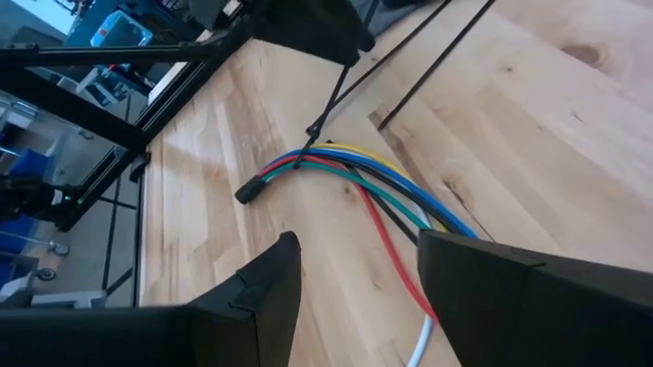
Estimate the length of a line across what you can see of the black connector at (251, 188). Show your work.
Actual span ≈ 3.5 cm
Edge pixels: (239, 201), (261, 178)
Apparent span = √((261 − 239)² + (201 − 178)²) = 32 px
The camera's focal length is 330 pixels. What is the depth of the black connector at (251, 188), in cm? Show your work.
Distance from the camera = focal length × actual span ÷ apparent span = 330 × 3.5 ÷ 32 = 36.1 cm
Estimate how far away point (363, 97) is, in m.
0.321
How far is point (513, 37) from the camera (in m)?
0.249
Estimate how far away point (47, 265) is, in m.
2.922
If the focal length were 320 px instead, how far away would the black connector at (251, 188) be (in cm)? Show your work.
Distance from the camera = focal length × actual span ÷ apparent span = 320 × 3.5 ÷ 32 = 35.0 cm
